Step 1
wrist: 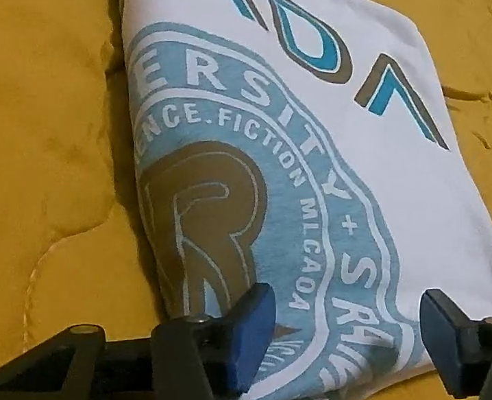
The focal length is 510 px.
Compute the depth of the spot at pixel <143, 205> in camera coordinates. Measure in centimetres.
16.6

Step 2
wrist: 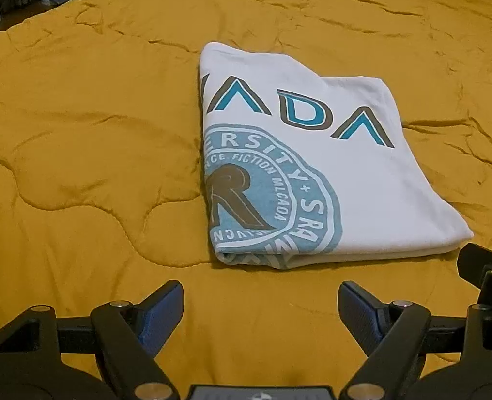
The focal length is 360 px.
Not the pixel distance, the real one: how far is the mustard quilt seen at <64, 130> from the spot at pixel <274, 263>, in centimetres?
23.2

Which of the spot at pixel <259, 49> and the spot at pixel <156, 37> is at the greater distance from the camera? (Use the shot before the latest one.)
spot at pixel <259, 49>

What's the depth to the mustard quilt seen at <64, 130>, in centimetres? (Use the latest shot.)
31.5

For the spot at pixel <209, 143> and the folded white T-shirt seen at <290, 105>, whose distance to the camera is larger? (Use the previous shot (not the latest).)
folded white T-shirt seen at <290, 105>

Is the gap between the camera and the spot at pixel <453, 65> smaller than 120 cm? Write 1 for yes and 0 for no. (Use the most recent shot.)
1

